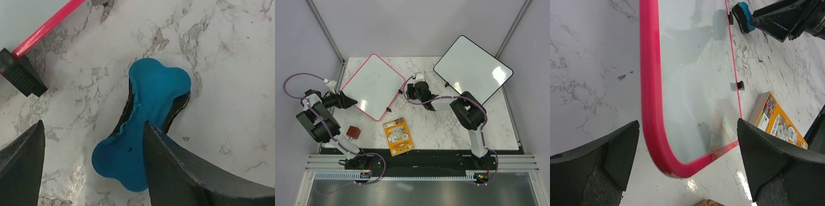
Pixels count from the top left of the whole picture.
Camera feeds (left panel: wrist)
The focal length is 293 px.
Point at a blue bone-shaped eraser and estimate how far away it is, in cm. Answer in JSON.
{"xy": [147, 107], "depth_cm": 16.3}
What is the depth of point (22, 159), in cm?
10.2
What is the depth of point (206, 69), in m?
0.183
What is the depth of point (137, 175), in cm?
16.0
